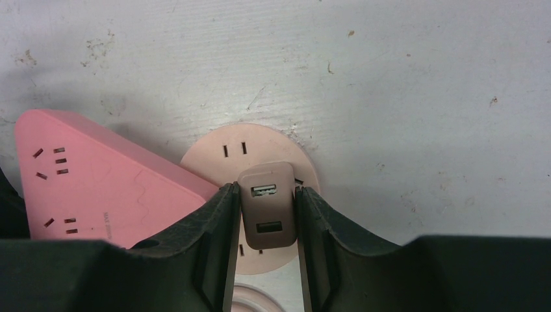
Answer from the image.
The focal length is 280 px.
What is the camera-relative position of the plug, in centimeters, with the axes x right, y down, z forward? (-0.3, 2.6, 13.7)
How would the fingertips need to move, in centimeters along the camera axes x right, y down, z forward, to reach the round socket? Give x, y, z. (-0.2, -2.9, 4.5)
